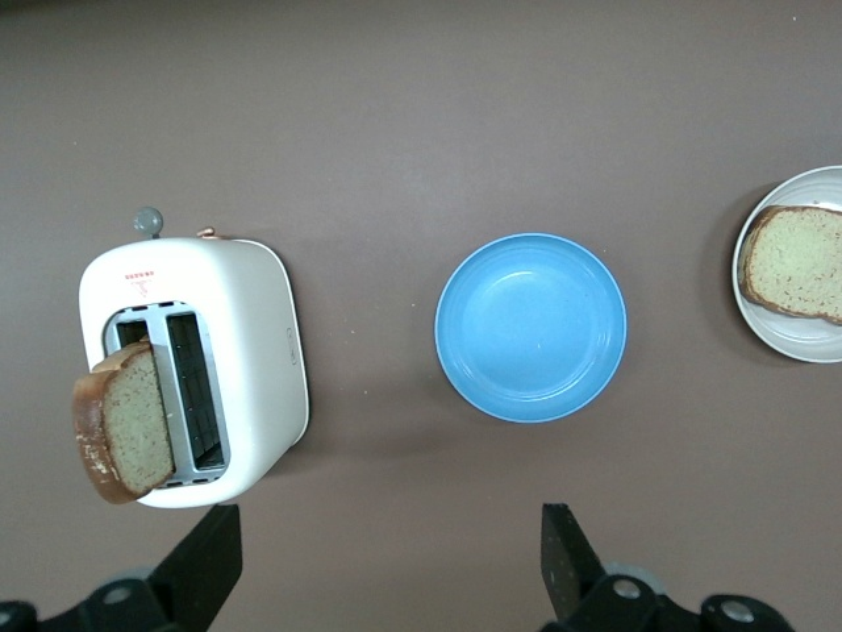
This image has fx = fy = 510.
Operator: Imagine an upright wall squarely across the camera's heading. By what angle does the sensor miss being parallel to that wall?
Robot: Approx. 84°.
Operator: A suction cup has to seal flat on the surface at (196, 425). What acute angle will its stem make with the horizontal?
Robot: Approx. 32°.
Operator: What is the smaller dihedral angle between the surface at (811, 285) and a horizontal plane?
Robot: Approx. 9°.
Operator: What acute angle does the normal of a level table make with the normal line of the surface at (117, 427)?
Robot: Approx. 89°.
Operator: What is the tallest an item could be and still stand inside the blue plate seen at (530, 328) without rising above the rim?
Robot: Approx. 1.7 cm.
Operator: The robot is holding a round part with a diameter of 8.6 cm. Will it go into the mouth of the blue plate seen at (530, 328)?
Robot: Yep.
